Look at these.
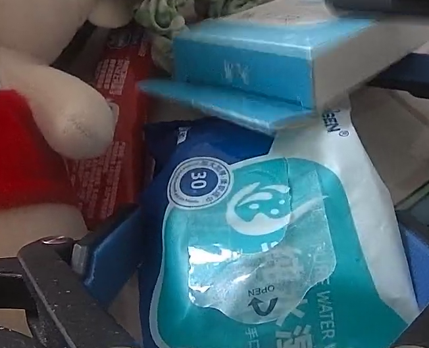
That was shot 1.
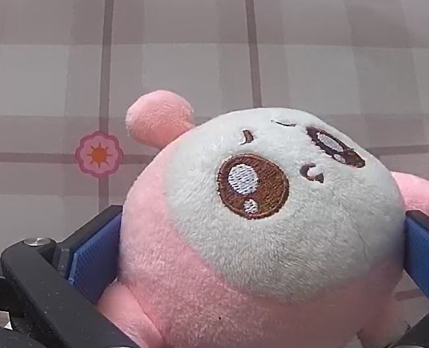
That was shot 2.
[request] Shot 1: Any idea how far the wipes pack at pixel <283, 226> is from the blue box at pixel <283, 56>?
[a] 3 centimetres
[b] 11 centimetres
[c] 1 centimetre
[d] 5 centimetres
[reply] d
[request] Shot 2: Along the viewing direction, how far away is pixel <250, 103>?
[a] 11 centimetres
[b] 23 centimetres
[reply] b
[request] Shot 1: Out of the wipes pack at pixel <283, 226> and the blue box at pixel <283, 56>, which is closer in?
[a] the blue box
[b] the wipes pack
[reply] b
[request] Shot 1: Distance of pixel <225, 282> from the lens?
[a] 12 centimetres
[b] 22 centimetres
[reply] a
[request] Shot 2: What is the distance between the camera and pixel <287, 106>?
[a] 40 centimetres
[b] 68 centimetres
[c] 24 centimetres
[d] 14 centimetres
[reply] c
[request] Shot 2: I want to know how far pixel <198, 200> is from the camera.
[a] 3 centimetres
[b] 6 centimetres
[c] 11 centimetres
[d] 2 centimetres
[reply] c
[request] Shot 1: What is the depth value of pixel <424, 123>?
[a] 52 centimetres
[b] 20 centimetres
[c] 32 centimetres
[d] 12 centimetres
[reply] b
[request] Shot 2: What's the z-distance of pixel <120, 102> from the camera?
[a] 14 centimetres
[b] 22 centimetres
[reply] b
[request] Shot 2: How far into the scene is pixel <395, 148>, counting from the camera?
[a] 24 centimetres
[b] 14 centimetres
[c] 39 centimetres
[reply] a
